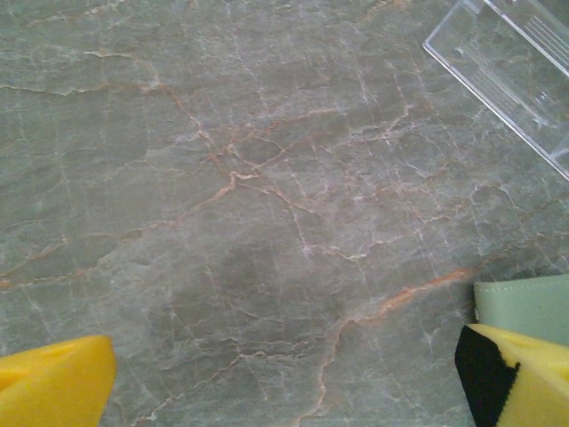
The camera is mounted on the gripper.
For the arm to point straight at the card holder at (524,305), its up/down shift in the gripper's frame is 0.053 meters down.
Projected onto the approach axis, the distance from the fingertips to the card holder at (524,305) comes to 0.078 meters.
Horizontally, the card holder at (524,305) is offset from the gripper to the right.
